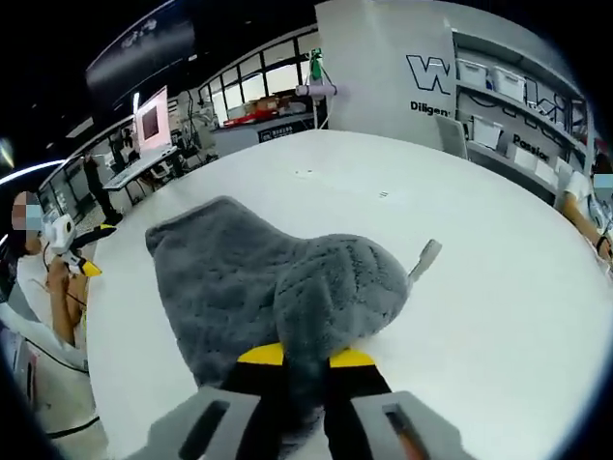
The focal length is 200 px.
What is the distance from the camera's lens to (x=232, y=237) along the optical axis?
22.3 centimetres

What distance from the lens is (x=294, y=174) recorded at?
45.0 cm

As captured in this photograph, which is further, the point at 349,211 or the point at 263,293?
the point at 349,211

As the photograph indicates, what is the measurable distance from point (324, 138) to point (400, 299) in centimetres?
79.5

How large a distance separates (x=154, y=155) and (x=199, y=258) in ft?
1.758

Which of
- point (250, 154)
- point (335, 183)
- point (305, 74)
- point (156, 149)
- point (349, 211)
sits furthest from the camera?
point (305, 74)

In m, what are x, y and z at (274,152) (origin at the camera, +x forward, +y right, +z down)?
(0.656, -0.110, -0.269)

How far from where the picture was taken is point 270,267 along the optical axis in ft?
0.590

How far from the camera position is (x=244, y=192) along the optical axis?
402mm

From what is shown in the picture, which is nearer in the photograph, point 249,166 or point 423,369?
point 423,369

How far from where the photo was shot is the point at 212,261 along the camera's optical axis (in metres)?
0.194

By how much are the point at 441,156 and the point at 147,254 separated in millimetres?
867

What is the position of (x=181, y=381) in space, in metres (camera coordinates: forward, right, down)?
(0.116, -0.112, 0.131)

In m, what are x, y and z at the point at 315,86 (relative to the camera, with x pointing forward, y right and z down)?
(1.810, 0.099, -1.577)

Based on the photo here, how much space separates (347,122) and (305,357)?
278.9cm

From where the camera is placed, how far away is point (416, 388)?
0.101m

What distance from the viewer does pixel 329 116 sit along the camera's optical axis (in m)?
2.455

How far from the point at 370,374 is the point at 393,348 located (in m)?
0.089

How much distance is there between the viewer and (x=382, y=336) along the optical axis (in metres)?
0.145

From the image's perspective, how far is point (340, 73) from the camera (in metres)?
2.003

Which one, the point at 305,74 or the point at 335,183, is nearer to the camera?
the point at 335,183

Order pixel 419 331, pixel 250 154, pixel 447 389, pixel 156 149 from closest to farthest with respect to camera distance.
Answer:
1. pixel 447 389
2. pixel 419 331
3. pixel 156 149
4. pixel 250 154

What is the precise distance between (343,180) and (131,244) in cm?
46.7
